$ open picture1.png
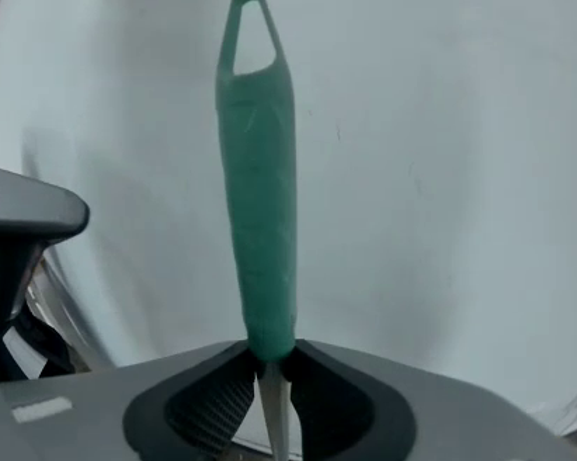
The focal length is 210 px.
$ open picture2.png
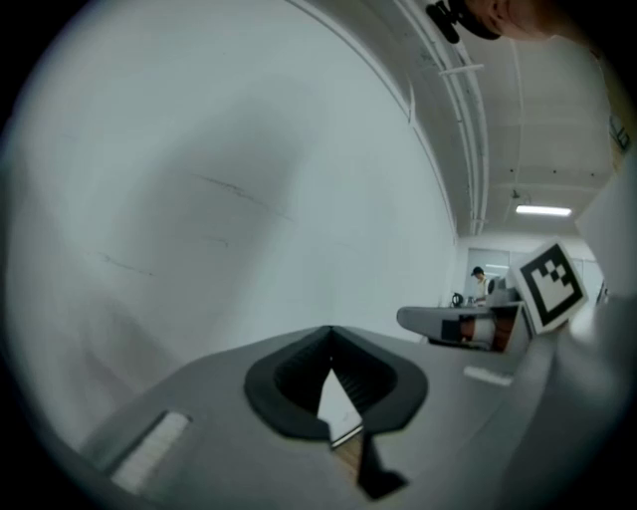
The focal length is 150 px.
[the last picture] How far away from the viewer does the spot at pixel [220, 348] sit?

Roughly 9.0 inches.

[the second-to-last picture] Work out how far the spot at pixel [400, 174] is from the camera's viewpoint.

Its depth is about 7.0 inches.

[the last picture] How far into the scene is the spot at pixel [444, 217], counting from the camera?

56.5 inches.

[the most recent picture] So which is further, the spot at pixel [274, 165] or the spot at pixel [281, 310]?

The spot at pixel [281, 310] lies farther out.

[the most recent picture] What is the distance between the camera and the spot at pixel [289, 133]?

Close to 10.7 inches.

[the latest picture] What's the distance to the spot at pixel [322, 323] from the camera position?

About 15.2 inches.

